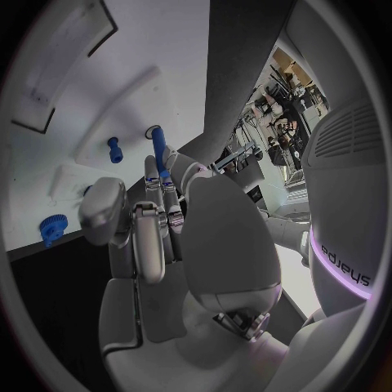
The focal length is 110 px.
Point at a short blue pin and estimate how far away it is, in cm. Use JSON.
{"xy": [114, 149], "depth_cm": 9.1}
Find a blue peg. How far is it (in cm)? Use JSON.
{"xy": [159, 151], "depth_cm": 13.0}
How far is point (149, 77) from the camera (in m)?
0.068
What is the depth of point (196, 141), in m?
0.263
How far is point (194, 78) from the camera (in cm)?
9.7
